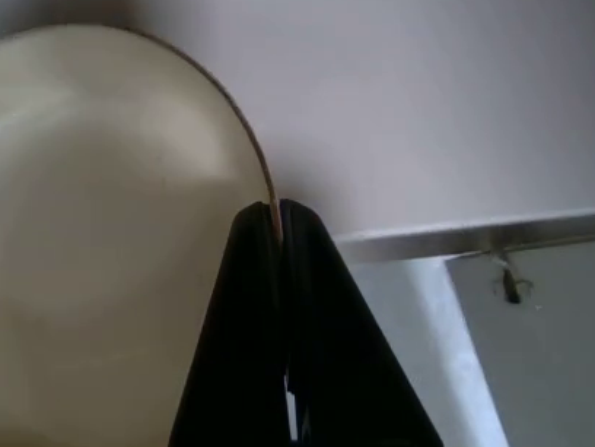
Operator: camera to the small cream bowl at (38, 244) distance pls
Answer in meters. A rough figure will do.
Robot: The depth is 0.16 metres.
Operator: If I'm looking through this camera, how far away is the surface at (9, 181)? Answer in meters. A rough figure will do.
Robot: It's about 0.16 metres away.
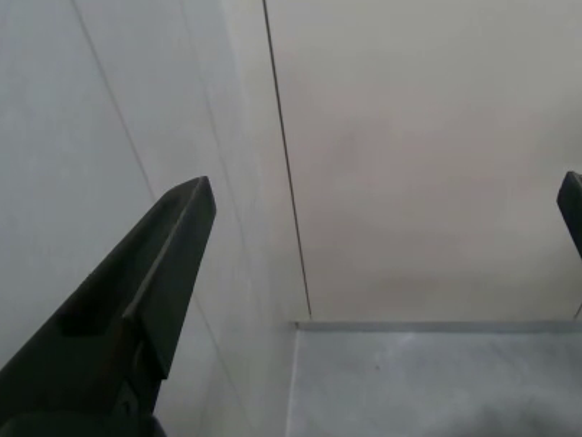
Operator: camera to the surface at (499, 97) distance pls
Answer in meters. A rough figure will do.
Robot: The depth is 0.42 metres.
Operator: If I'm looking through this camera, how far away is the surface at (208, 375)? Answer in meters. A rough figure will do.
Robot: It's about 0.36 metres away.
